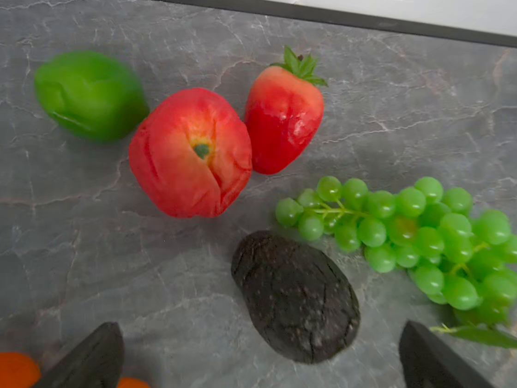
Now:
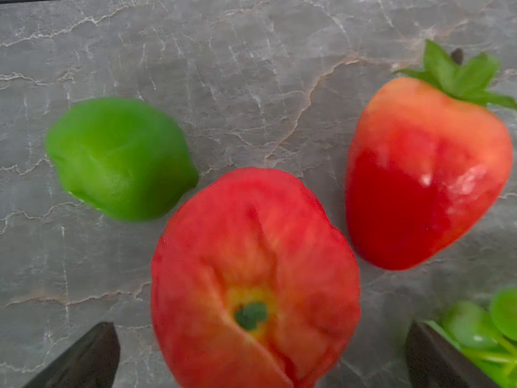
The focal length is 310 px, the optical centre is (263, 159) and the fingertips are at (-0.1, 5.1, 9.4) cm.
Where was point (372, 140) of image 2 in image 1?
[258, 93]
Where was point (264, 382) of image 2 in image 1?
[207, 185]
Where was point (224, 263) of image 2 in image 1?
[189, 121]
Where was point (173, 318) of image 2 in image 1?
[159, 148]
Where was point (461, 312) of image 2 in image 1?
[303, 192]
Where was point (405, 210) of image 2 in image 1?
[274, 134]
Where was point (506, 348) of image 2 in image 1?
[323, 206]
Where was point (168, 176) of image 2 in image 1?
[132, 107]
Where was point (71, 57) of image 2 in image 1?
[29, 28]
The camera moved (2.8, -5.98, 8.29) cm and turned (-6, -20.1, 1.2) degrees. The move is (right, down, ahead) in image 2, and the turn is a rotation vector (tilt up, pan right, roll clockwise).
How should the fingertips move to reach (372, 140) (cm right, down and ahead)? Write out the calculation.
Match in image 1: (258, 93)
Lens distortion: small, but non-square pixels can throw off triangulation
Estimated depth ≈ 12.2 cm
Right of the camera = (x − centre x) × depth / focal length = (372 − 263) × 12.2 / 310 = 4.3 cm
Down from the camera = (y − centre y) × depth / focal length = (140 − 159) × 12.2 / 310 = -0.7 cm
Offset = (right, down, depth) − fingertips = (4.3, -0.7, 12.2) − (-0.1, 5.1, 9.4) = (4.4, -5.8, 2.8) cm
Between the fingers? no
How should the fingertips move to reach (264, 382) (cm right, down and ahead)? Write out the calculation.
Match in image 1: (207, 185)
Lens distortion: small
Corrected for the turn = (207, 185) rotated by (6, 20.1, -1.2) degrees = (317, 152)
Shift in y = 152 − 382 = -230 px
Pixels from centre = 152 − 159 = -7 px
Depth = (focal length × move down − pixels from centre × move ahead) / shift = (310 × (-5.98) − (-7) × 8.29) / (-230) = (-1853.8 − (-58.03)) / (-230) = -1795.77 / (-230) = 7.8 cm
Right of the camera ≈ 0.0 cm
Down from the camera ≈ 5.2 cm
Offset = (right, down, depth) − fingertips = (0.0, 5.2, 7.8) − (-0.1, 5.1, 9.4) = (0.1, 0.1, -1.6) cm
Between the fingers? yes
